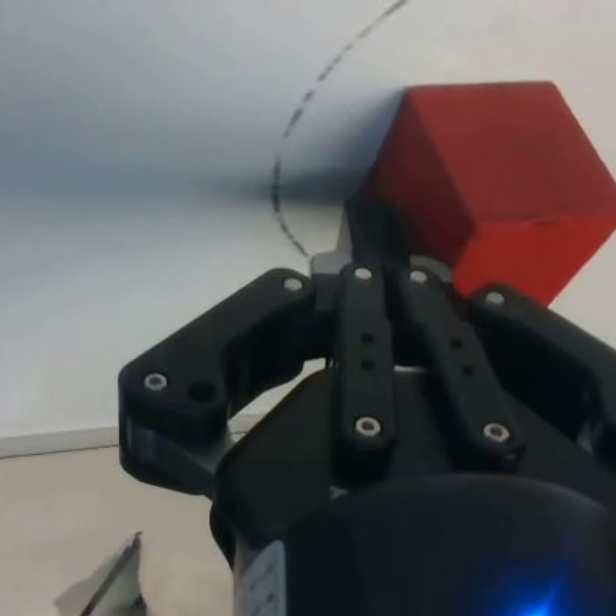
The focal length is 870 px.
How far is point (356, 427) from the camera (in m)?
0.136
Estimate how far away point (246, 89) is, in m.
0.233
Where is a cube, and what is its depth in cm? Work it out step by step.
Pixel: (497, 165)
Endpoints: (404, 95), (588, 261)
Apparent size = sqrt((588 - 404)**2 + (261 - 95)**2) = 248 px
Actual size ~ 7.0 cm
Depth = focal length * actual size / apparent size = 870 * 7.0 / 248 = 24.6 cm
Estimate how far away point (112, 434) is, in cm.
39.3
